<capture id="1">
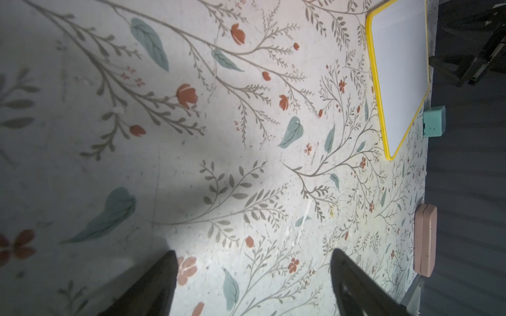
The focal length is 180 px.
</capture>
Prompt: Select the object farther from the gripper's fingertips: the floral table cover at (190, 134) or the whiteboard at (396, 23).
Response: The whiteboard

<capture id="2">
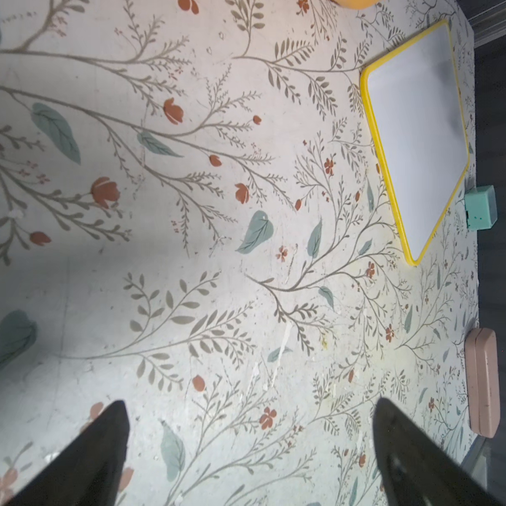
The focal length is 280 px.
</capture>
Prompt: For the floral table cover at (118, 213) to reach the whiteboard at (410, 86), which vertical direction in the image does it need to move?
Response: Up

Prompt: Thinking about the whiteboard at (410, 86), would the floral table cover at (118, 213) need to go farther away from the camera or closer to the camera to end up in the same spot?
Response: Farther

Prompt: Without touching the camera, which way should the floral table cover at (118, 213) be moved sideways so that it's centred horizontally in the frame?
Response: Right

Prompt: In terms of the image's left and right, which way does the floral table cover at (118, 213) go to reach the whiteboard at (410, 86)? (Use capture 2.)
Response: Right

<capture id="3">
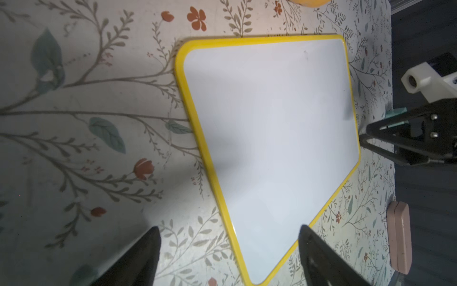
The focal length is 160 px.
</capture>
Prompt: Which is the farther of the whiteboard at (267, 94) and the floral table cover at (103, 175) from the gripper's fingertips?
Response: The whiteboard

